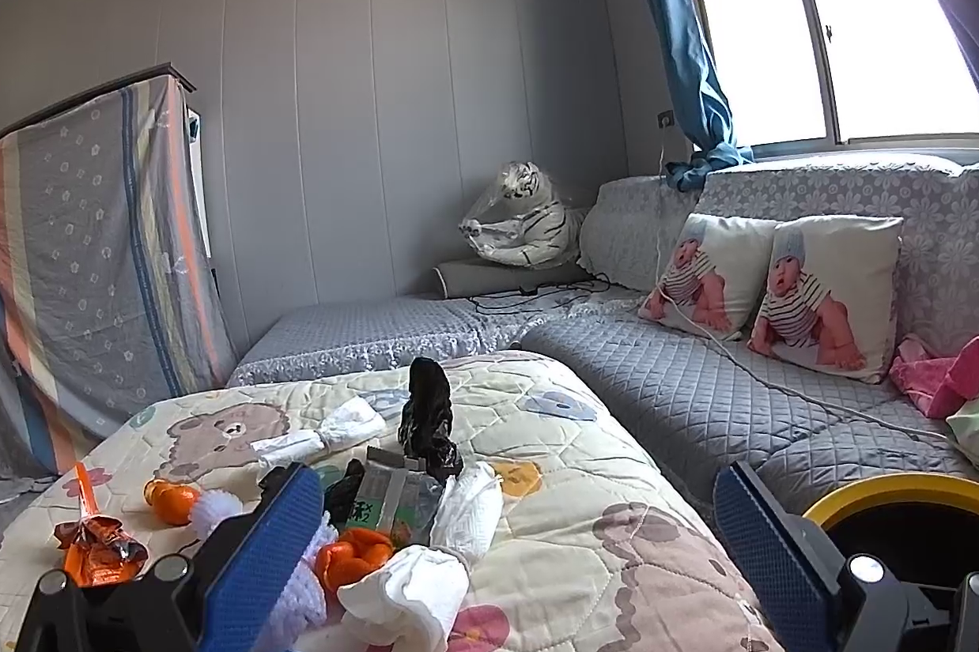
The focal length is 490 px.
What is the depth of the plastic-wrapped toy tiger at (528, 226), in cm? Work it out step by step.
Actual span ≈ 52.7 cm
Edge pixels: (484, 192), (570, 258)
Span in the image = √((570 - 484)² + (258 - 192)²) = 108 px
Depth = focal length · actual span / span in the image = 490 · 52.7 / 108 = 239.1 cm
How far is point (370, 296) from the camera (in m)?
2.343
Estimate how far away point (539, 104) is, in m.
2.422
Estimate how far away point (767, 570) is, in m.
0.079
